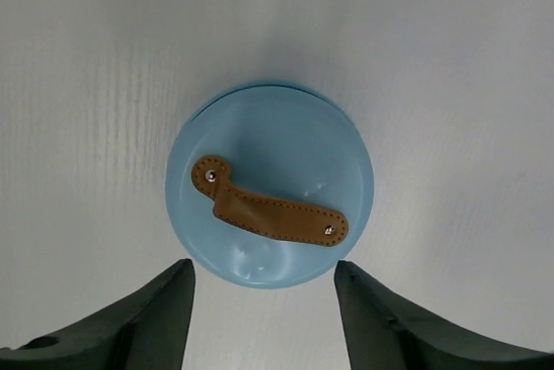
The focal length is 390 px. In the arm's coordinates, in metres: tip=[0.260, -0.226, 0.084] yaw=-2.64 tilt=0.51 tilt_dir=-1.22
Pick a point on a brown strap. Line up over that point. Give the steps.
Brown strap: pixel (278, 219)
Spot straight below the gripper: (261, 236)
Error right in the picture ≈ 0.007 m
Error up in the picture ≈ 0.007 m
Picture right, in the arm's axes = (cos(yaw), sin(yaw)) = (cos(-2.64), sin(-2.64)) = (-0.877, -0.481)
Picture up, in the arm's axes = (-sin(yaw), cos(yaw)) = (0.481, -0.877)
Move = error right × picture right + error up × picture up = 0.007 × (-0.877, -0.481) + 0.007 × (0.481, -0.877) = (-0.003, -0.010) m
Target = tip + move = (0.260, -0.226) + (-0.003, -0.010) = (0.257, -0.236) m
Distance to move = √((-0.003)² + (-0.010)²) = 0.010 m
Lined up already (within 0.02 m)? 0.010 < 0.02, so yes
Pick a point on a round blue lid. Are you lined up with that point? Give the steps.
Round blue lid: pixel (289, 145)
Spot straight below the gripper: (261, 236)
Error right in the picture ≈ 0.014 m
Error up in the picture ≈ 0.039 m
Picture right, in the arm's axes = (cos(yaw), sin(yaw)) = (cos(-2.64), sin(-2.64)) = (-0.877, -0.481)
Picture up, in the arm's axes = (-sin(yaw), cos(yaw)) = (0.481, -0.877)
Move = error right × picture right + error up × picture up = 0.014 × (-0.877, -0.481) + 0.039 × (0.481, -0.877) = (0.006, -0.041) m
Target = tip + move = (0.260, -0.226) + (0.006, -0.041) = (0.266, -0.267) m
Distance to move = √(0.006² + (-0.041)²) = 0.041 m
Lined up (within 0.02 m)? 0.041 ≥ 0.02, so no
